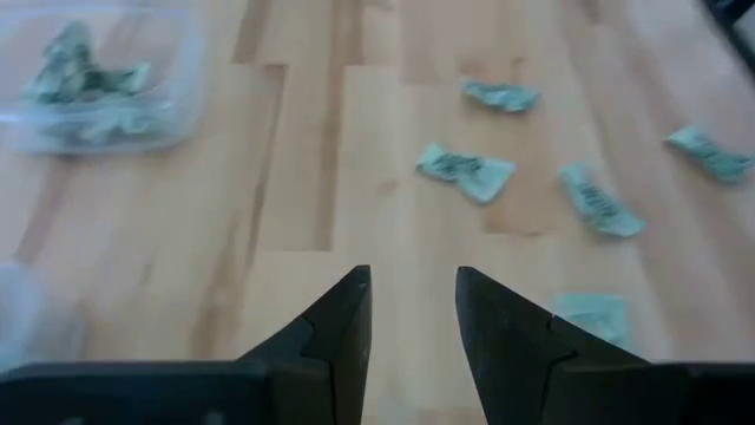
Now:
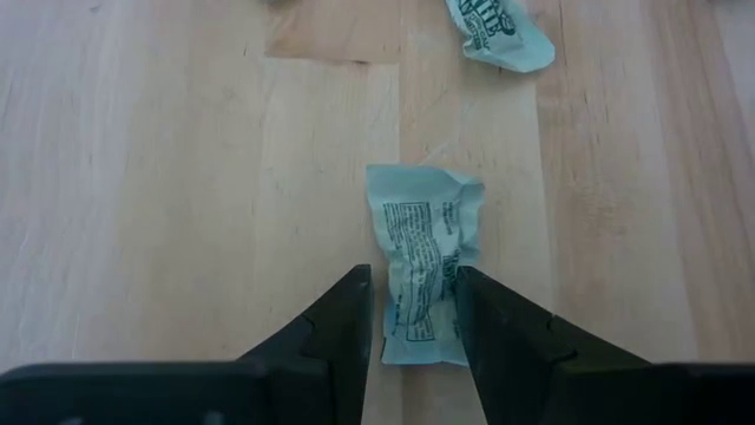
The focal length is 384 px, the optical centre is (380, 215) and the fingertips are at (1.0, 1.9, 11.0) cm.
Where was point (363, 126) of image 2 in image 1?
[543, 270]
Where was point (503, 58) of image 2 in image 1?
[612, 229]
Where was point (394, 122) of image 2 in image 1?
[558, 267]
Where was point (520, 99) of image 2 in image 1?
[627, 251]
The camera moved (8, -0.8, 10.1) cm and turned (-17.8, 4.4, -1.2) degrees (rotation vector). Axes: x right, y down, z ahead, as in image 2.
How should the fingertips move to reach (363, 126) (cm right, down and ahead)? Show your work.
Same point in image 1: (543, 270)
Lens distortion: small
Without the rotation = (543, 270) rotated by (17.8, -4.4, 1.2) degrees = (510, 153)
Shift in x = 510 - 363 = 147 px
Pixels from centre = 510 - 380 = 130 px
Depth = (focal length * move right - pixels from centre * move ahead) / shift = (384 * 8 - 130 * 10.1) / 147 = (3072 - 1313) / 147 = 1759 / 147 = 12.0 cm
Right of the camera = (x - centre x) * depth / focal length = (363 - 380) * 12.0 / 384 = -0.5 cm
Down from the camera = (y - centre y) * depth / focal length = (126 - 215) * 12.0 / 384 = -2.8 cm
Offset = (right, down, depth) - fingertips = (-0.5, -2.8, 12.0) - (1.0, 1.9, 11.0) = (-1.5, -4.7, 1.0) cm
If I closed now, would that point be between the fingertips? no
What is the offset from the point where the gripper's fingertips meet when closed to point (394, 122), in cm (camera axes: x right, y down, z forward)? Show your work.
Same point in image 1: (558, 267)
Lens distortion: small
Without the rotation = (558, 267) rotated by (17.8, -4.4, 1.2) degrees = (524, 150)
Shift in x = 524 - 394 = 130 px
Pixels from centre = 524 - 380 = 144 px
Depth = (focal length * move right - pixels from centre * move ahead) / shift = (384 * 8 - 144 * 10.1) / 130 = (3072 - 1454.4) / 130 = 1617.6 / 130 = 12.4 cm
Right of the camera = (x - centre x) * depth / focal length = (394 - 380) * 12.4 / 384 = 0.5 cm
Down from the camera = (y - centre y) * depth / focal length = (122 - 215) * 12.4 / 384 = -3.0 cm
Offset = (right, down, depth) - fingertips = (0.5, -3.0, 12.4) - (1.0, 1.9, 11.0) = (-0.5, -4.9, 1.4) cm
If I closed now, would that point be between the fingertips? no
